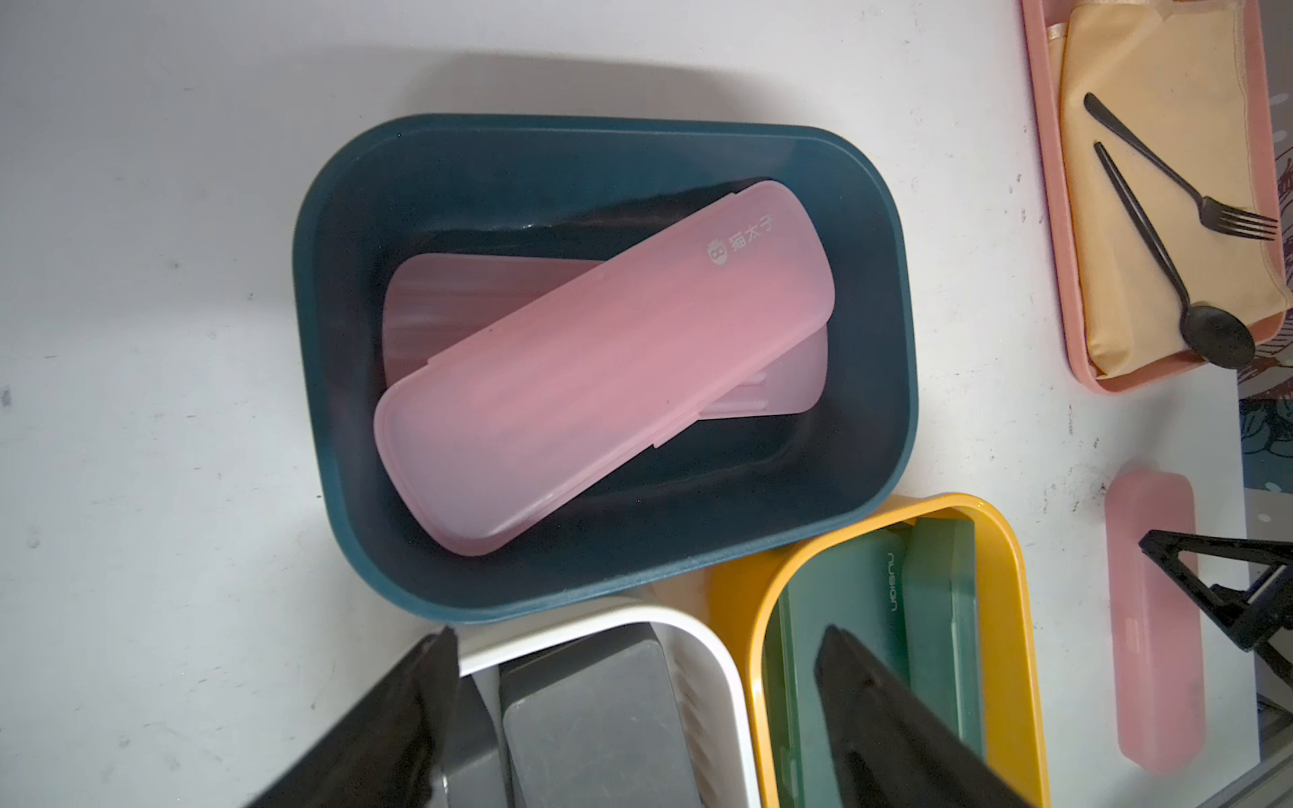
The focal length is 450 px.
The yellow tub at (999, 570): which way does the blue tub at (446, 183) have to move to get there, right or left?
right
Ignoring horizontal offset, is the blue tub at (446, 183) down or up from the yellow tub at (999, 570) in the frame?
up
